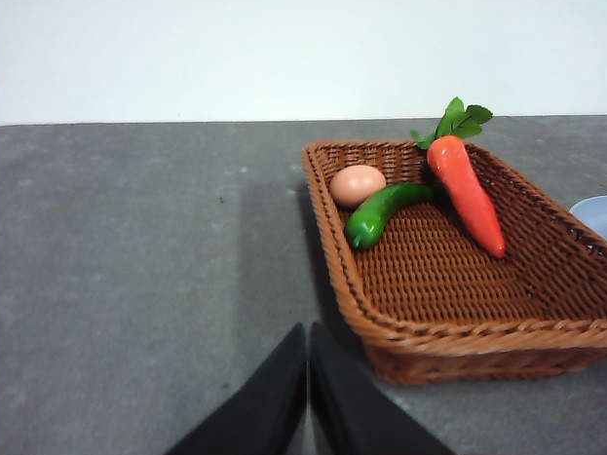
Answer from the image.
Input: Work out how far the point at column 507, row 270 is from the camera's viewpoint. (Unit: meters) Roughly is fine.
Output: I'd say 0.36m.
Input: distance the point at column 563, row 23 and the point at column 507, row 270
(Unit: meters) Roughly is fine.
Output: Somewhere around 0.59m.
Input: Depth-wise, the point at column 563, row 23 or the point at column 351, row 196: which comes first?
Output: I'd say the point at column 351, row 196.
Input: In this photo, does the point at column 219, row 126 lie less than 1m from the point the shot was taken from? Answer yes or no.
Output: yes
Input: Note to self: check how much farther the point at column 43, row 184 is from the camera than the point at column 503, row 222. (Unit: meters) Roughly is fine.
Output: By about 0.10m.
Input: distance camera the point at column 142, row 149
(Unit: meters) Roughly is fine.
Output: It's roughly 0.59m from the lens.
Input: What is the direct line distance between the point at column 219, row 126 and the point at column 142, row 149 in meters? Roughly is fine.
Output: ~0.14m
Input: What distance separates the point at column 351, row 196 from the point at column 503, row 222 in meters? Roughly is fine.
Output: Somewhere around 0.14m.
